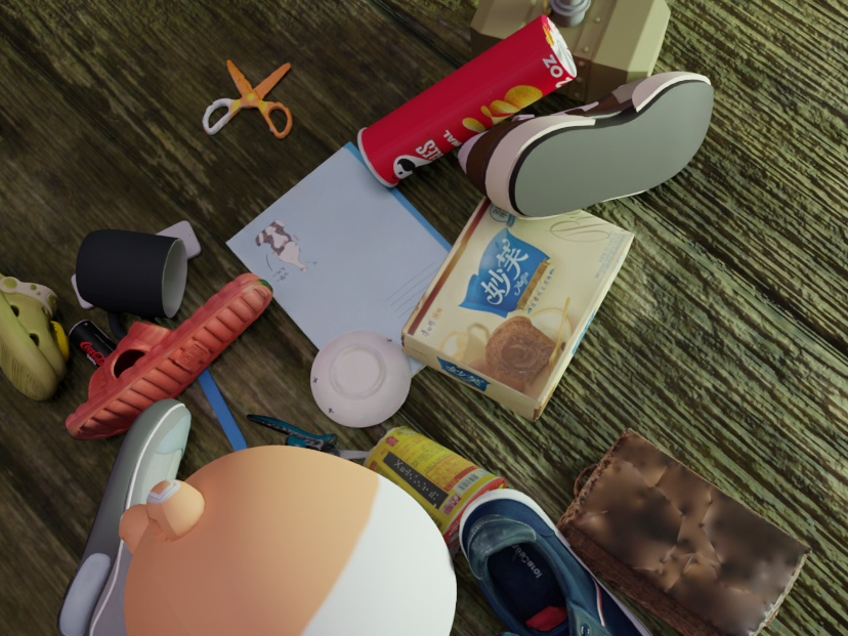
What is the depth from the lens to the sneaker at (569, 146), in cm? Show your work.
Opposite edges: (462, 170), (714, 93)
Actual size across the line of sight ≈ 26.4 cm
Apparent size = √((714 - 462)² + (170 - 93)²) = 264 px
Focal length ≈ 940 px
Distance = focal length × actual size / apparent size = 940 × 26.4 / 264 = 94.0 cm
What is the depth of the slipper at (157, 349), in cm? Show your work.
Opposite edges: (77, 438), (243, 273)
Actual size across the line of sight ≈ 23.7 cm
Apparent size = √((243 - 77)² + (438 - 273)²) = 234 px
Distance = focal length × actual size / apparent size = 940 × 23.7 / 234 = 95.2 cm
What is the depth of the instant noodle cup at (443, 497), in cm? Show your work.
Opposite edges: (363, 461), (506, 486)
Actual size across the line of sight ≈ 13.7 cm
Apparent size = √((506 - 363)² + (486 - 461)²) = 145 px
Distance = focal length × actual size / apparent size = 940 × 13.7 / 145 = 88.8 cm
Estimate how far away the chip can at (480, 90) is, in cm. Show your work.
Opposite edges: (364, 161), (565, 41)
Actual size across the line of sight ≈ 23.8 cm
Apparent size = √((565 - 364)² + (161 - 41)²) = 234 px
Distance = focal length × actual size / apparent size = 940 × 23.8 / 234 = 95.6 cm
